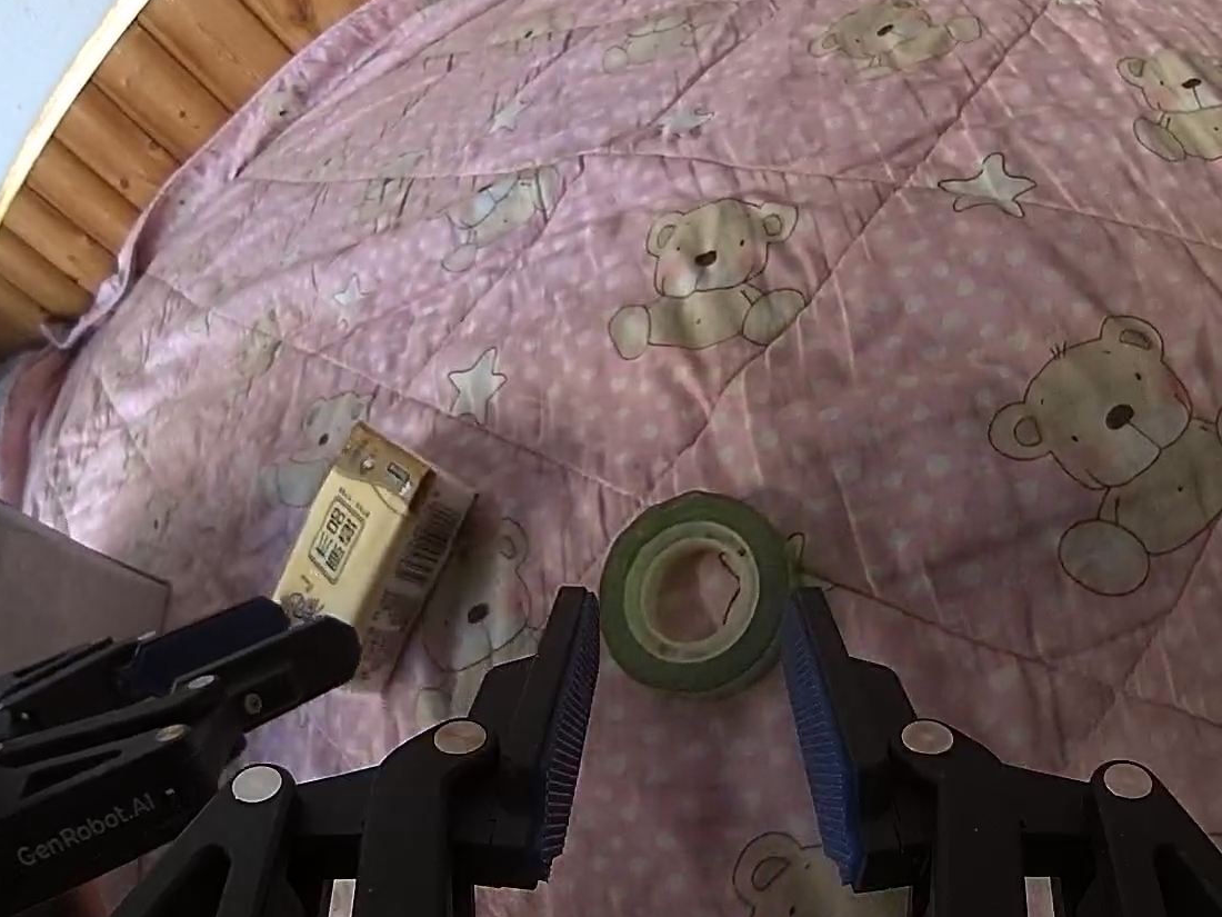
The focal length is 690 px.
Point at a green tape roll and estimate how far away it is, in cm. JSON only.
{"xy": [698, 524], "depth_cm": 16.1}
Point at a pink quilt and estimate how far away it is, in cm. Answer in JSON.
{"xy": [1055, 192], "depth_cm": 16.5}
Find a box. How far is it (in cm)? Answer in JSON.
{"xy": [383, 518], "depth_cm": 18.5}
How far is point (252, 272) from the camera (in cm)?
39.7
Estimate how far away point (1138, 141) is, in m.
0.159
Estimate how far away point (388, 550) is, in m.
0.180
